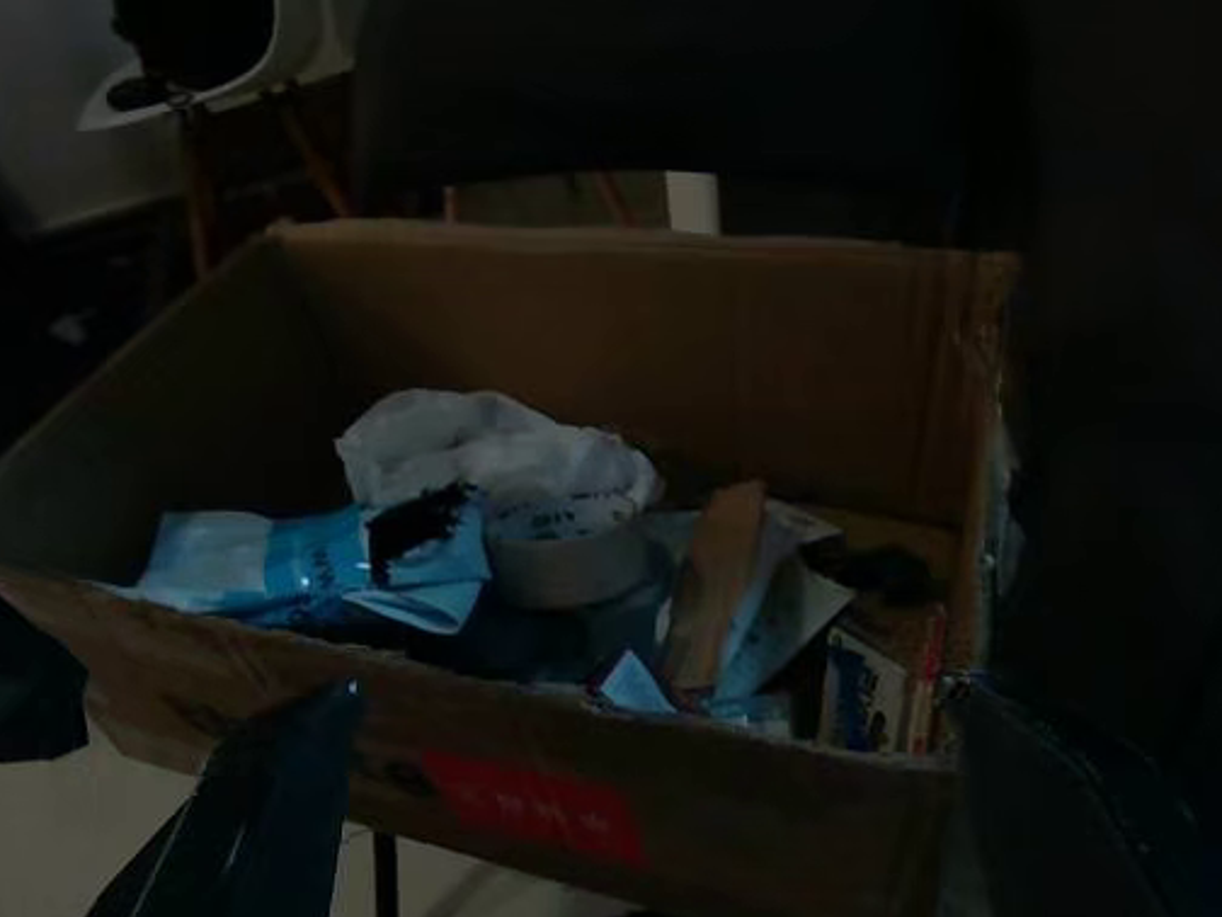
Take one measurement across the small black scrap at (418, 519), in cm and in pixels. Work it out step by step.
Actual size ~ 7.0 cm
Edges: (369, 559), (464, 483)
Size in the image = sqrt((464 - 369)**2 + (559 - 483)**2) = 122 px
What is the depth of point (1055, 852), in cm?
8.4
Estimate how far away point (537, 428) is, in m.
0.66
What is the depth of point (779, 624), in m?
0.55
